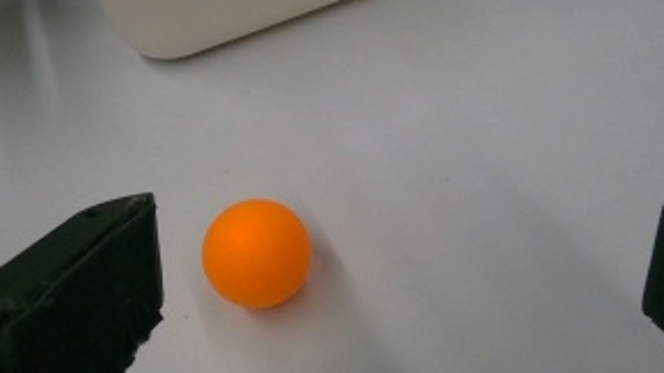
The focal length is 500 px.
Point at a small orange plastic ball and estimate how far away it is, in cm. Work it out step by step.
Pixel: (257, 252)
Endpoints: (202, 255), (312, 255)
Size in the image = 312 - 202 = 110 px
Real size ≈ 3.9 cm
Distance from the camera = focal length · real size / size in the image = 500 · 3.9 / 110 = 17.7 cm
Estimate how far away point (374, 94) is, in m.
0.269
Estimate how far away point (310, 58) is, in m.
0.291
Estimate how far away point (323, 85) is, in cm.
27.6
